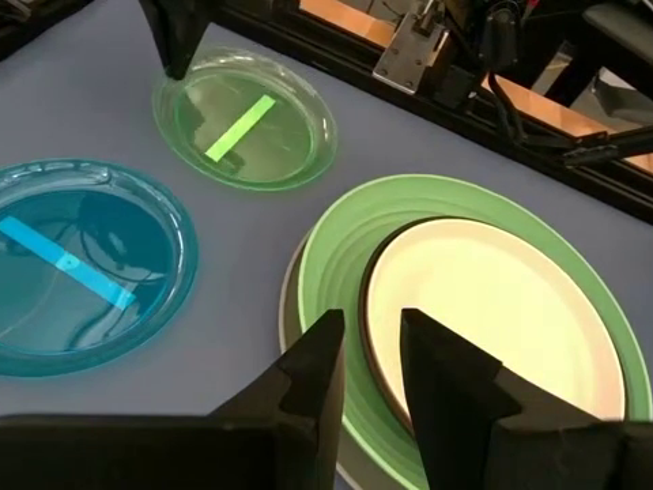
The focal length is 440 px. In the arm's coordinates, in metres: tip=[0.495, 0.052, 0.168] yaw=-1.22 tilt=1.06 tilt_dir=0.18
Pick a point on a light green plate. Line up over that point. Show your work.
Light green plate: at (399, 199)
Spot straight below the gripper: (259, 477)
Gap right in the picture ≈ 0.085 m
Gap up in the picture ≈ 0.196 m
Picture right, in the arm's axes = (cos(yaw), sin(yaw)) = (cos(-1.22), sin(-1.22)) = (0.344, -0.939)
Picture up, in the arm's axes = (-sin(yaw), cos(yaw)) = (0.939, 0.344)
Move = gap right × picture right + gap up × picture up = 0.085 × (0.344, -0.939) + 0.196 × (0.939, 0.344) = (0.213, -0.012) m
Goal = tip + move = (0.495, 0.052) + (0.213, -0.012) = (0.708, 0.040) m
Length of the move = √(0.213² + (-0.012)²) = 0.213 m
Lined up already (within 0.02 m)? 0.213 ≥ 0.02, so no
